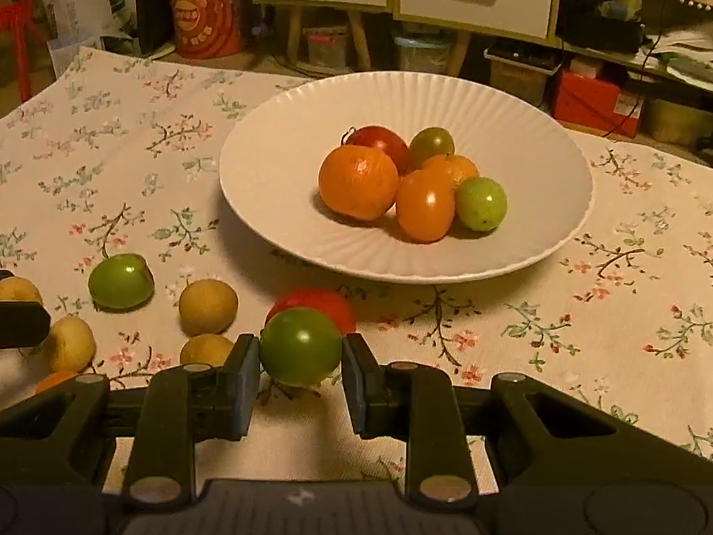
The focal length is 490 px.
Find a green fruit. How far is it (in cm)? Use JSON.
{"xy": [121, 282], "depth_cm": 23.3}
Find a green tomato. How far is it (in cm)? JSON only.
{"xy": [301, 344], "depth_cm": 14.0}
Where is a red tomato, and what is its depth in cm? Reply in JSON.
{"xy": [374, 135], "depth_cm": 28.6}
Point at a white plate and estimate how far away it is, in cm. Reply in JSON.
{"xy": [271, 156], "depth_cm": 29.5}
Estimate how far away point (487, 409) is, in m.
0.09
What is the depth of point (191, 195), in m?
0.31
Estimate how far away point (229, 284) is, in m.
0.25
